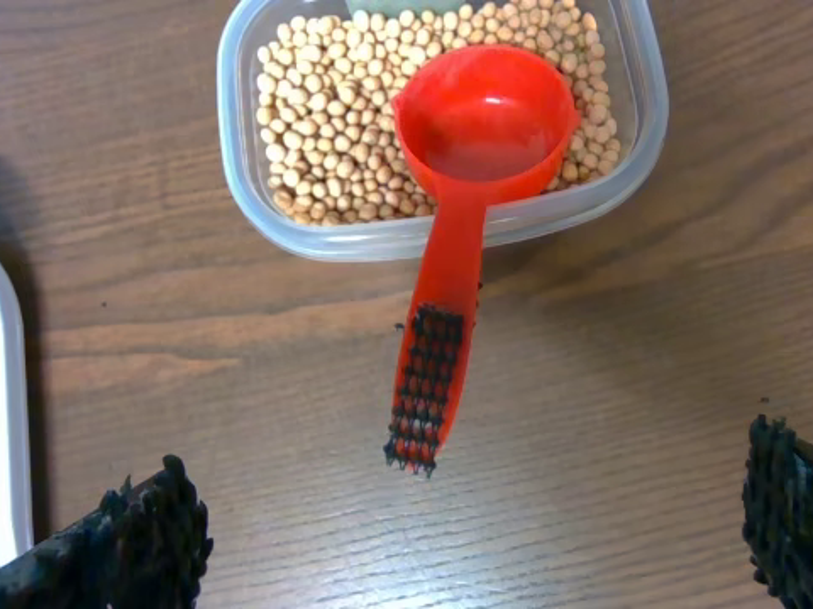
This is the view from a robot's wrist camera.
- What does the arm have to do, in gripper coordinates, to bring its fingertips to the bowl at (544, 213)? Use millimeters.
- right by 30 millimeters, up by 21 millimeters and forward by 111 millimeters
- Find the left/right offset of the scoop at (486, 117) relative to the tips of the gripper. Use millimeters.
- right by 12 millimeters
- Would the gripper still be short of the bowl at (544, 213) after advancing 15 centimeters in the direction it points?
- no
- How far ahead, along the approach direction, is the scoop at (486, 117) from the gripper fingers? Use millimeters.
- 156 millimeters
